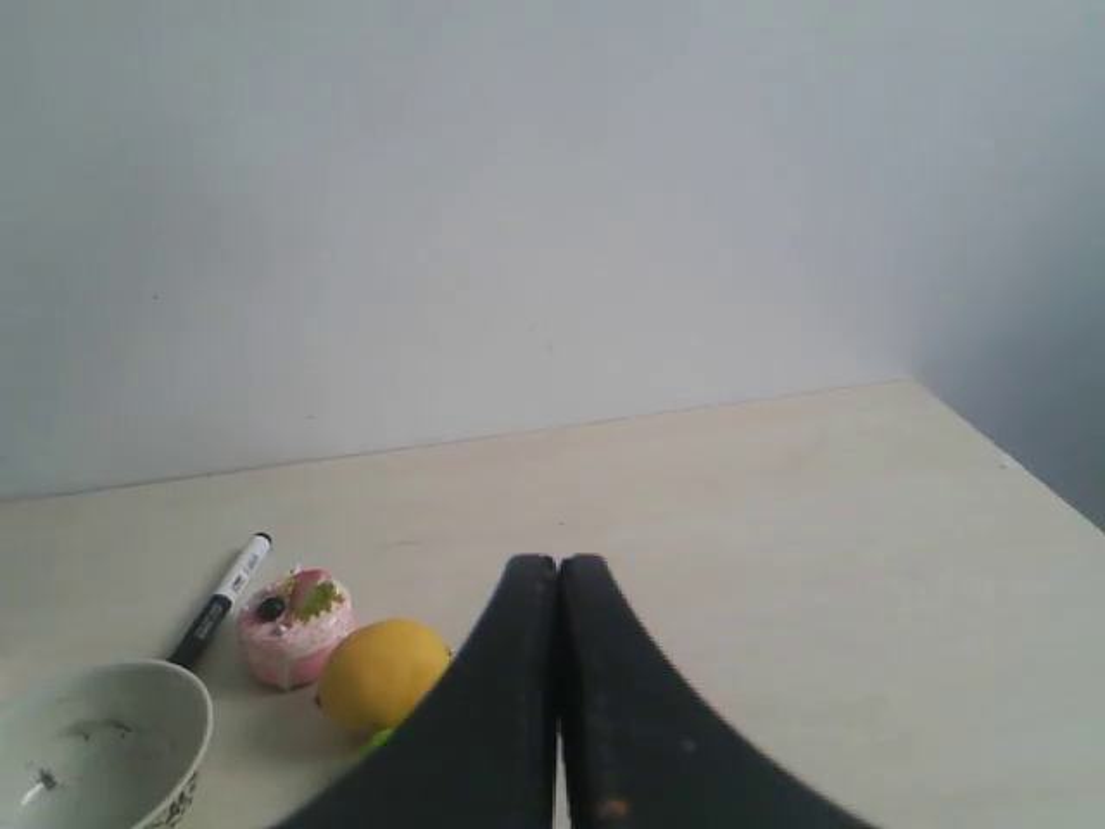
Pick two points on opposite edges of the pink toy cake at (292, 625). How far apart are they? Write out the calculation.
Physical span ~ 7.3 cm
Endpoints: (255, 679), (330, 573)
Span in the image = sqrt((330 - 255)**2 + (679 - 573)**2) = 130 px
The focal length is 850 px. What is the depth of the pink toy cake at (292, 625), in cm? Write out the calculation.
Depth = focal length * physical span / span in the image = 850 * 7.3 / 130 = 47.7 cm
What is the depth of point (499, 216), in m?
0.655
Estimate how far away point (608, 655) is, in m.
0.088
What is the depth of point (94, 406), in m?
0.686
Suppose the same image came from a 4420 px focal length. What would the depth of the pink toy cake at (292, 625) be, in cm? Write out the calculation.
Depth = focal length * physical span / span in the image = 4420 * 7.3 / 130 = 248.2 cm
